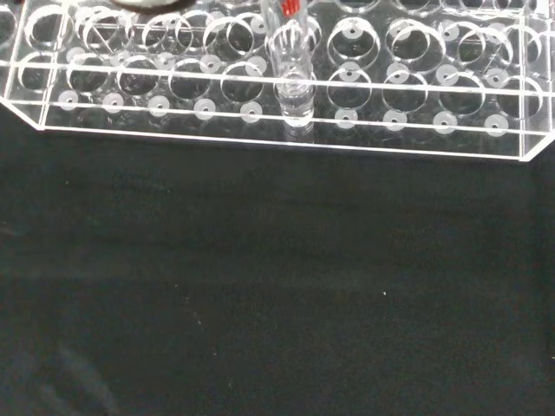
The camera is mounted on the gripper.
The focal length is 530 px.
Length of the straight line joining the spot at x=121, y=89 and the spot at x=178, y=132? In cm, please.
3.6 centimeters
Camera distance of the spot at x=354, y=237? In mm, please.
256 millimeters
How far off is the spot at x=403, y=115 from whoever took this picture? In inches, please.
10.4 inches
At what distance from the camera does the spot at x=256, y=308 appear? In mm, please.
250 millimeters
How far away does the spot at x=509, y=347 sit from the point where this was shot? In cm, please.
24.0 centimeters
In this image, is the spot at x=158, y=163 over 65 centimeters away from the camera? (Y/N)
N
